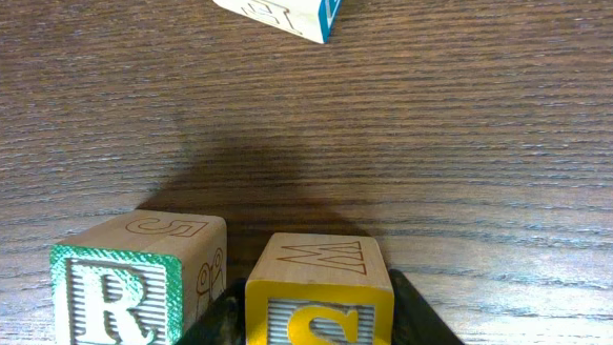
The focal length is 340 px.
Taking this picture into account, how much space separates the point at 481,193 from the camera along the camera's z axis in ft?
0.310

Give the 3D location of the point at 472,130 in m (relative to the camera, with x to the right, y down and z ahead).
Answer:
(0.045, -0.011, 0.092)

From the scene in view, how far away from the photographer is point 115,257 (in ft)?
0.234

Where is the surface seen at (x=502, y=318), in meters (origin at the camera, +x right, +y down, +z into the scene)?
(0.057, 0.043, 0.099)

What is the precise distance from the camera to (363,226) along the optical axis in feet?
0.324

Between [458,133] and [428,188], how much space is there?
0.017 m

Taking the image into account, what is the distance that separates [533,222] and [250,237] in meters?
0.081

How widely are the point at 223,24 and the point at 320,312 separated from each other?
0.079m

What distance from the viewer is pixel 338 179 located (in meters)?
0.098

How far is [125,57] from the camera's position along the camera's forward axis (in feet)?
0.323

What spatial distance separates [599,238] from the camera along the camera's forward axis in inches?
3.66

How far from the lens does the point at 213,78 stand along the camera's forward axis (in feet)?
0.319

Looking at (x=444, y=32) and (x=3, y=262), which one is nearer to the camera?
(x=444, y=32)

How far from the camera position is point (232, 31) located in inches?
3.73

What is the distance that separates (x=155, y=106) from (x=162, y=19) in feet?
0.080

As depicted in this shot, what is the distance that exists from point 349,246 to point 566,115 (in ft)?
0.222

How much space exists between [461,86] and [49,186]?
12.6cm

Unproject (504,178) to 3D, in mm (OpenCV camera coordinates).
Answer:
(55, 2, 93)

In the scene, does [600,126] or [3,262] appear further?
[3,262]

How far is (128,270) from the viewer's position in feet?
0.233
